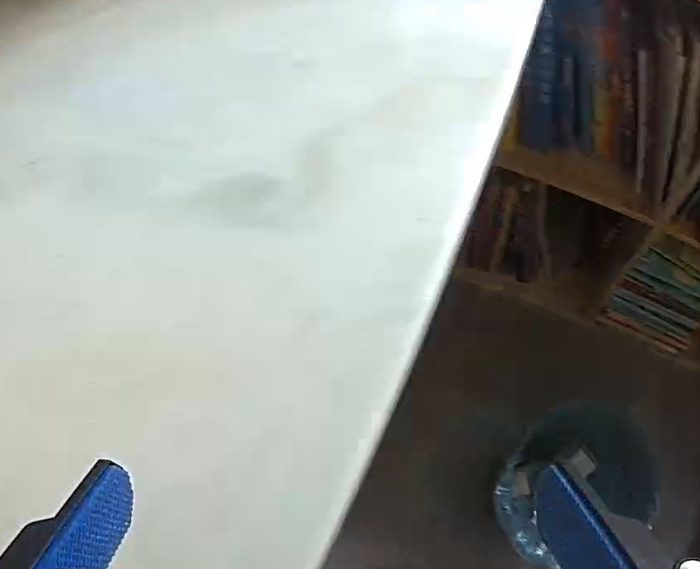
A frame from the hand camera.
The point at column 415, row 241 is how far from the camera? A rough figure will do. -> approx. 8 inches
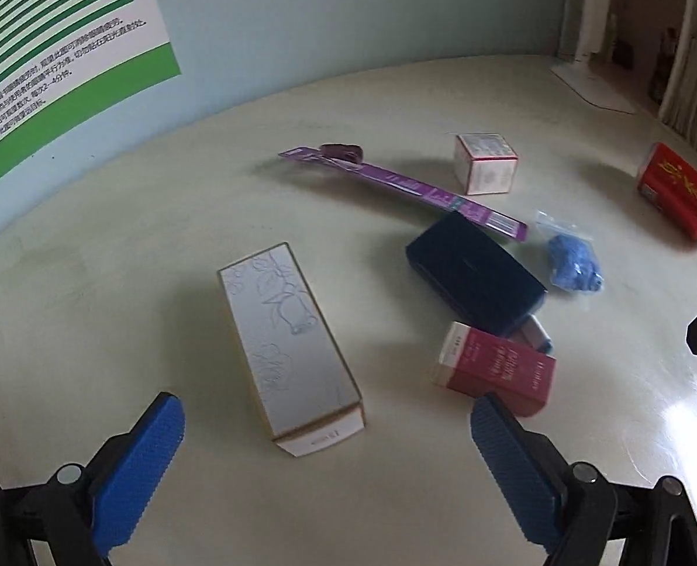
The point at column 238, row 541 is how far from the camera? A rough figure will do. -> approx. 6 inches
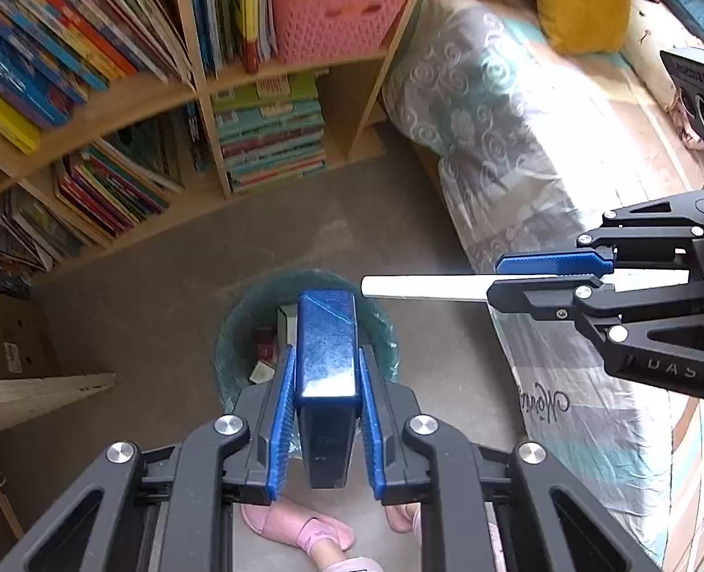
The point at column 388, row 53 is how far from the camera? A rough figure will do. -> approx. 18 inches
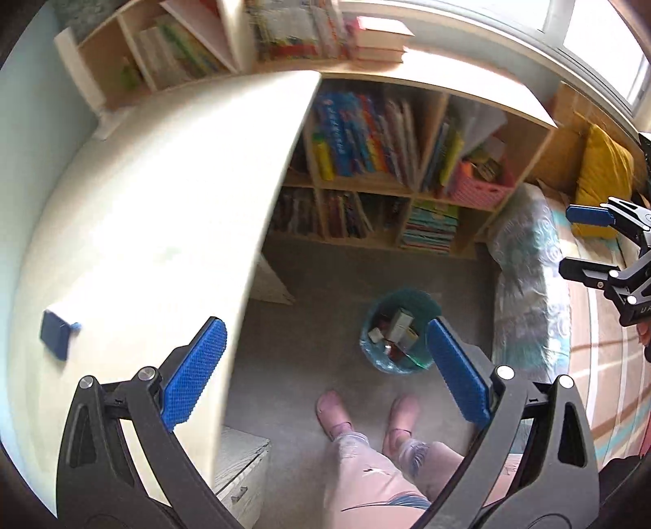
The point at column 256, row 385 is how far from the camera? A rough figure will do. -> approx. 33 inches
